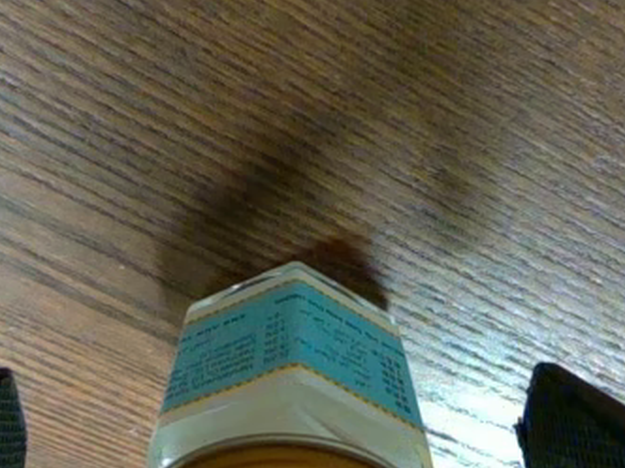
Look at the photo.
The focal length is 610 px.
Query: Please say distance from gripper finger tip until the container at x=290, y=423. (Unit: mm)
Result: 21
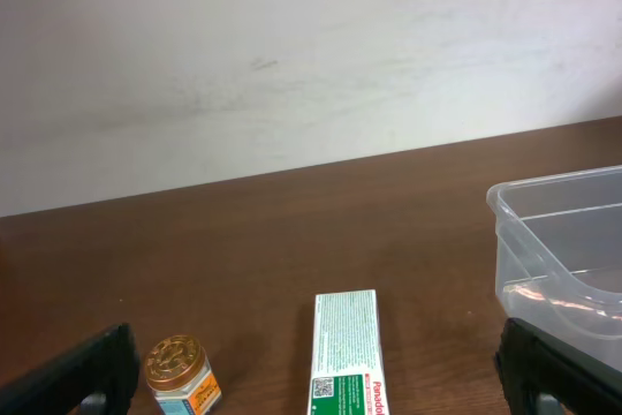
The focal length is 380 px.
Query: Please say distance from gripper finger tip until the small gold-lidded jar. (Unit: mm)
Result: 184
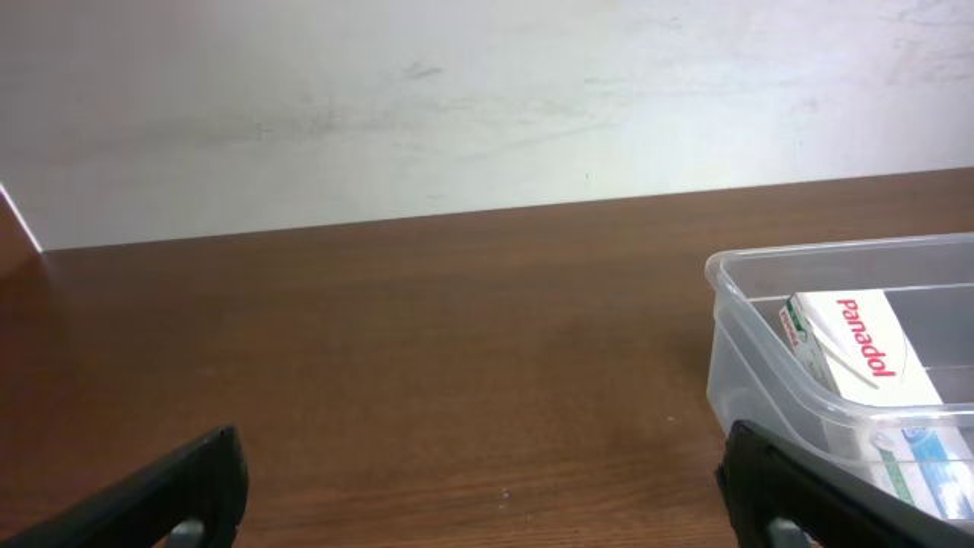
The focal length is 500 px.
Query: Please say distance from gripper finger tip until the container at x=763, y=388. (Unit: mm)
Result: 196
